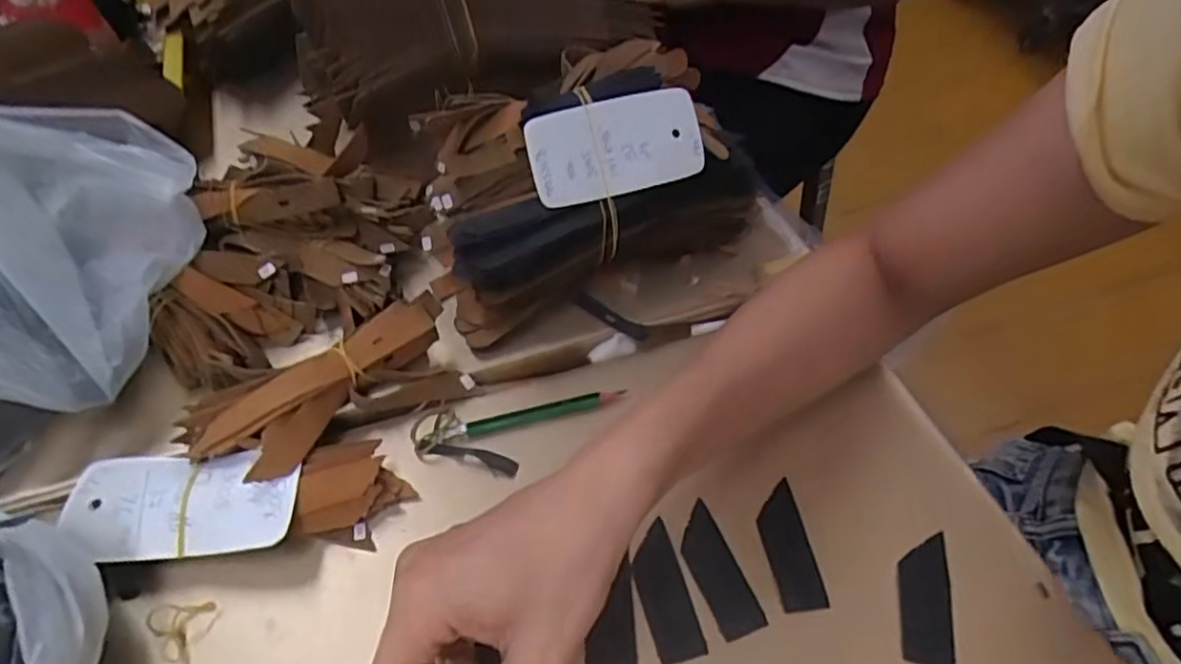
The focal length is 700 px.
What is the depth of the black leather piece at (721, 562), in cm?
33.8
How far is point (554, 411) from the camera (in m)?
0.384
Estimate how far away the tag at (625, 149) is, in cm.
41.4
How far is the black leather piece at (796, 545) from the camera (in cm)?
34.4
